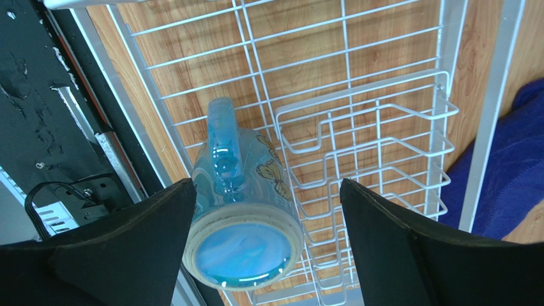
Q1. Depth of the blue glazed mug at pixel (239, 210) from the viewer, in m? Just the number.
A1. 0.166

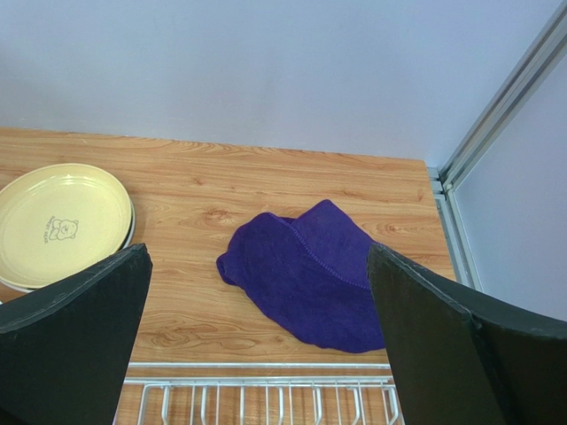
Q2. Depth of the purple cloth at pixel (314, 270) from the viewer, in m? Just the number.
A2. 0.543

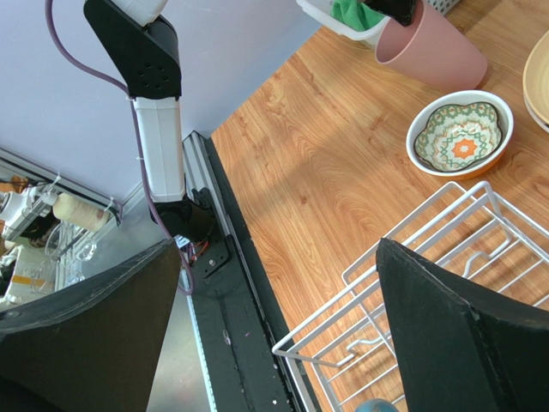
Q3. Depth of point (283, 325) from the viewer, in m? Just the number.
A3. 0.543

